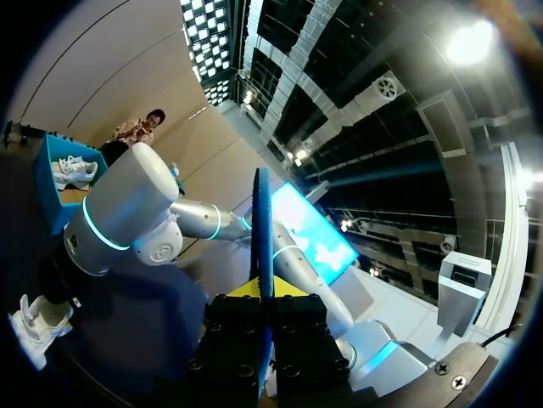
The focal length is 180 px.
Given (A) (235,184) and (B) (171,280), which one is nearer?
(B) (171,280)

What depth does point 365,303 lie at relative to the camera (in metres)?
2.039

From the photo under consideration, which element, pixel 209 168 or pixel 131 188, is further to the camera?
pixel 209 168

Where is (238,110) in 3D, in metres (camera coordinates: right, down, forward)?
(-1.290, -4.073, 6.660)

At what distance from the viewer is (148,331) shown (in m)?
0.393

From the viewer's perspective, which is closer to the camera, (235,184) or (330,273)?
(330,273)

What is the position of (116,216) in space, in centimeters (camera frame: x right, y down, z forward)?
(-17.3, 0.9, 14.8)

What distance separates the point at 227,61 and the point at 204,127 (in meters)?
4.128

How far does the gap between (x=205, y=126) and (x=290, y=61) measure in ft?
8.549

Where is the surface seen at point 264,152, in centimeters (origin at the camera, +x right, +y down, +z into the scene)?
(-21.7, -224.2, 699.3)

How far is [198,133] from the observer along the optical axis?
2.302 m

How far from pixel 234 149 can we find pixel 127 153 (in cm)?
230.6

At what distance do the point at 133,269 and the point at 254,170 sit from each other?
192.2 cm

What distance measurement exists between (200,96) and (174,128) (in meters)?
0.638

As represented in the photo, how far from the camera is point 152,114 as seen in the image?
145.4cm

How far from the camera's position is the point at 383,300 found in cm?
196.4

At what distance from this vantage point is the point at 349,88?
2.585 meters

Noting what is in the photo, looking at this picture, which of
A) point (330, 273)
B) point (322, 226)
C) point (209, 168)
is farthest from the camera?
point (209, 168)

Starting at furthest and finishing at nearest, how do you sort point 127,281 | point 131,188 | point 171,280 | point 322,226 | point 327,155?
1. point 327,155
2. point 322,226
3. point 171,280
4. point 127,281
5. point 131,188

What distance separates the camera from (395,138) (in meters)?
2.655

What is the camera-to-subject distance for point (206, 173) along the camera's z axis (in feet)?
7.301

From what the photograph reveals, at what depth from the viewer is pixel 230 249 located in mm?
2119

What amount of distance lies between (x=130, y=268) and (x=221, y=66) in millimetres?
6226
